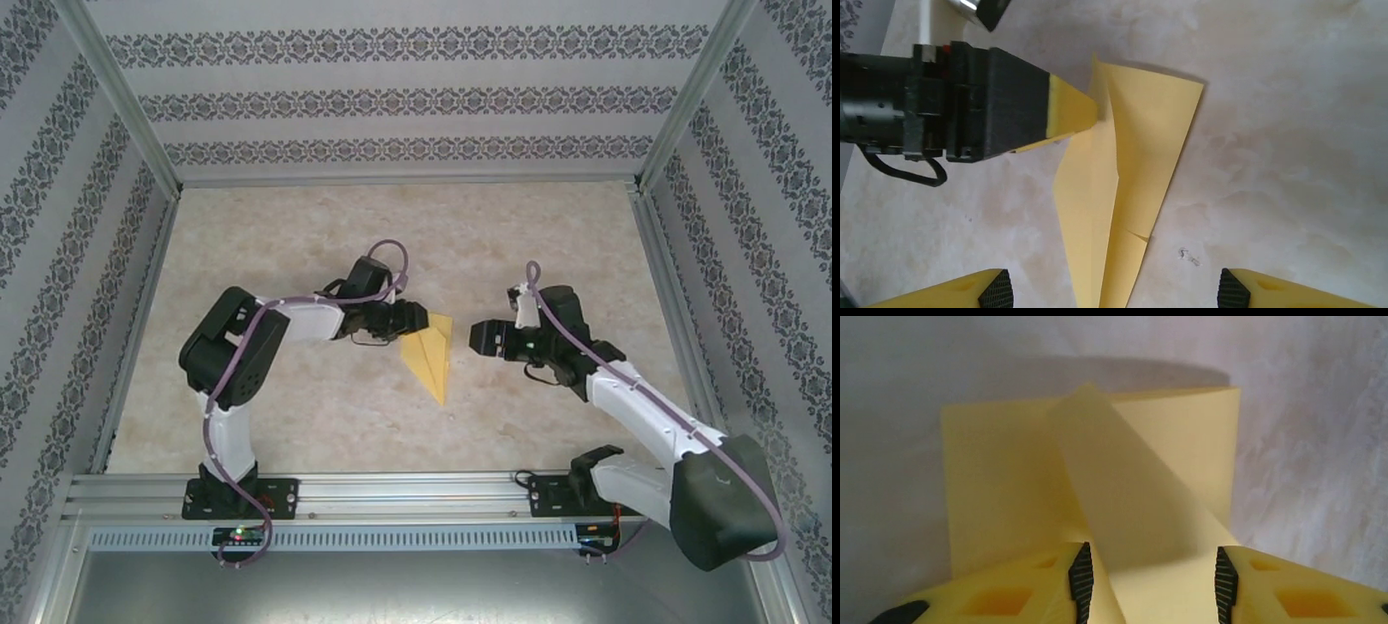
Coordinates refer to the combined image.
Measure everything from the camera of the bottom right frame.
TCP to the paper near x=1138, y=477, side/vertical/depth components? 0.4 cm left, then 1.4 cm up, then 1.6 cm forward
